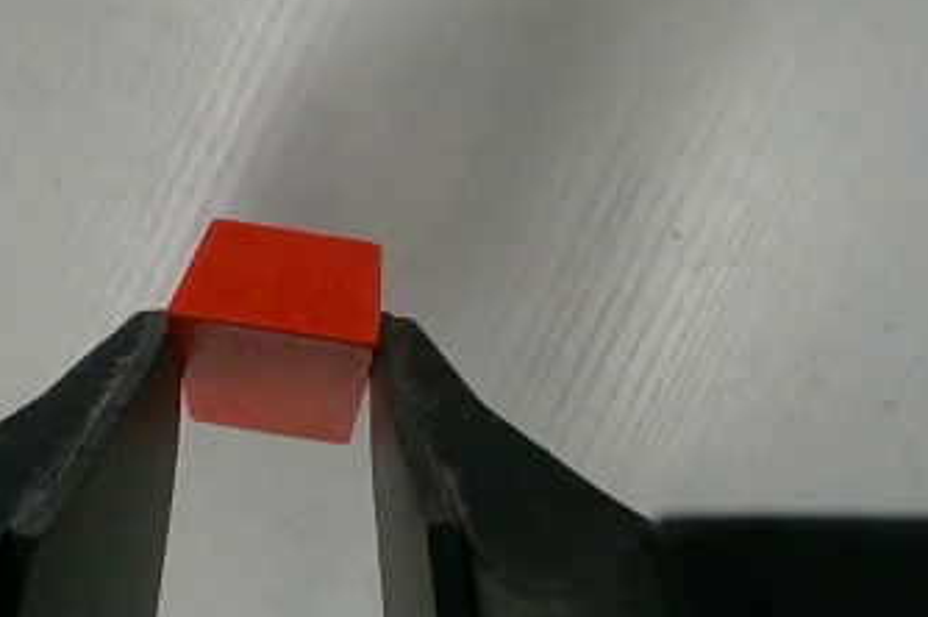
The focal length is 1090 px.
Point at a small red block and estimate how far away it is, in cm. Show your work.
Position in the image: (276, 312)
Edge pixels: (172, 314), (372, 345)
Size in the image = sqrt((372 - 172)^2 + (345 - 314)^2) = 202 px
Real size ≈ 2.4 cm
Distance from the camera = focal length * real size / size in the image = 1090 * 2.4 / 202 = 13.0 cm
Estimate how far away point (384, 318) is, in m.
0.140
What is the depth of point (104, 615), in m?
0.066
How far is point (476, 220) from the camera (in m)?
0.235
